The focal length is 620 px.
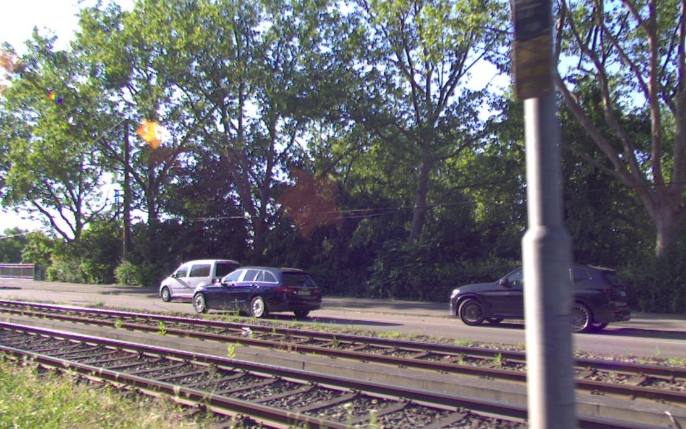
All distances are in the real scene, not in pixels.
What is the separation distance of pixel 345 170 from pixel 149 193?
13.0 metres

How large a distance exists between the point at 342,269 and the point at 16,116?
98.7ft

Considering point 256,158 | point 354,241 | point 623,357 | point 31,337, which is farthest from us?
point 256,158

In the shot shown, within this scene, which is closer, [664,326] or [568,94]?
[568,94]

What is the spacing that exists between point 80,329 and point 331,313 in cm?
601

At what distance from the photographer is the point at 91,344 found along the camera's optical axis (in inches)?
435

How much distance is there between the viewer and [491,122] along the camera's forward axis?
95.1 feet

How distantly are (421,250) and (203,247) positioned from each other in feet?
50.0

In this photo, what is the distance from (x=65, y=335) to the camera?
13131mm

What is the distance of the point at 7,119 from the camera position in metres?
49.4

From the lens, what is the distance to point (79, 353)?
10951 mm

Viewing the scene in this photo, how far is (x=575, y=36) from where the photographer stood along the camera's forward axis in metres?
2.05

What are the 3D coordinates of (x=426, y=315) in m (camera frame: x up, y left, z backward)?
(-3.37, -2.88, -20.82)

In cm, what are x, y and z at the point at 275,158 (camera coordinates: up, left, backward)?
(313, 390, -3655)

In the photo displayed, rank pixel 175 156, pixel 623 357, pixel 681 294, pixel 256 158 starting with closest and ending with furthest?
pixel 623 357, pixel 681 294, pixel 256 158, pixel 175 156

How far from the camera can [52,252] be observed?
51696 mm

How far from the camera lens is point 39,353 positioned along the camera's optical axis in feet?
36.2

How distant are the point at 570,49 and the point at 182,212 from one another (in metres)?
34.2

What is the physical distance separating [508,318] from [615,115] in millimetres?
12301

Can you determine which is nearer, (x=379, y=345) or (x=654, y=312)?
(x=379, y=345)

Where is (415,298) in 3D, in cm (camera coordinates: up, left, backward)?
(-337, -301, -2504)

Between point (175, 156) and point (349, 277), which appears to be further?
point (175, 156)

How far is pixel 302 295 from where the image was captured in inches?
634
